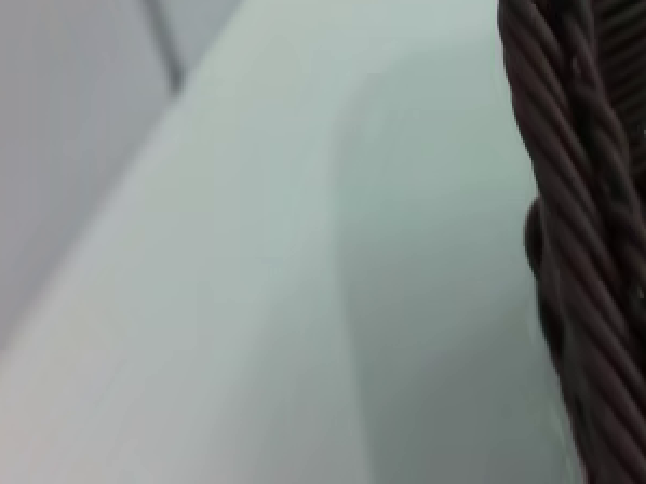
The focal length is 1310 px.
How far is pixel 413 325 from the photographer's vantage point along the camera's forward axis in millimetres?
380

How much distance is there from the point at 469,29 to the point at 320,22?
0.050 m

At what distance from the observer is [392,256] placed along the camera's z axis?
15.41 inches

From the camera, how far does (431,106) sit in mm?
419

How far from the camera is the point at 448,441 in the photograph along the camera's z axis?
1.190 ft

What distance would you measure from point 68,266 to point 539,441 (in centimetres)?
14.5

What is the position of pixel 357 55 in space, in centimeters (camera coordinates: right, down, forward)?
(1.1, -6.1, 42.9)

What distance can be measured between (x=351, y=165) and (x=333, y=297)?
1.82 inches

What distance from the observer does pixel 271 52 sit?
1.412 ft

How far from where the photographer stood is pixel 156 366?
1.252 feet

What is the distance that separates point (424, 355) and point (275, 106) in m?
0.098

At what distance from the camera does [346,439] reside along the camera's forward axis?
36.6 cm

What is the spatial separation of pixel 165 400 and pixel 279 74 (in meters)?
0.114

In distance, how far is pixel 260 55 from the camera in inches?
16.93

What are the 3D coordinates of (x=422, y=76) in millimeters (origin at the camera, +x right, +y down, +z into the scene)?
(32, -54, 425)

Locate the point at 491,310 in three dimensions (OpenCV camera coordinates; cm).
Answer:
(4.9, 2.0, 38.1)

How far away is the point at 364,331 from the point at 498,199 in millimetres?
61

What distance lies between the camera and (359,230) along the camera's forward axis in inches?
15.60
